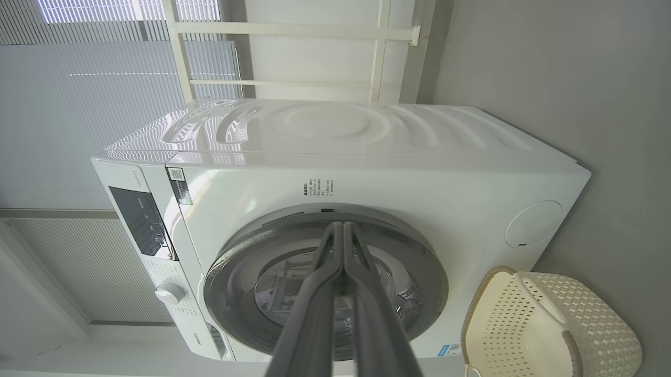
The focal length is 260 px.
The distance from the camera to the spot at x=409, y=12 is 968 mm.
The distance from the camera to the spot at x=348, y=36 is 934 mm.
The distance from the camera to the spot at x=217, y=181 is 364 mm.
